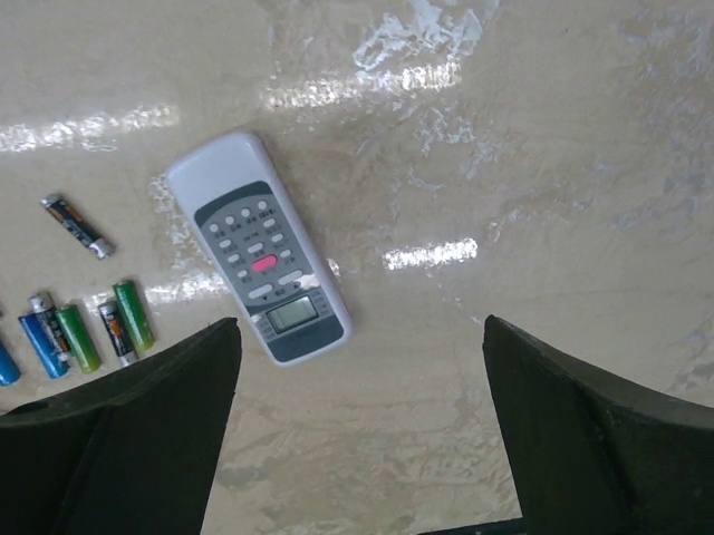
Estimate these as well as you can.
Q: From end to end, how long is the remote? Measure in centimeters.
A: 13.0
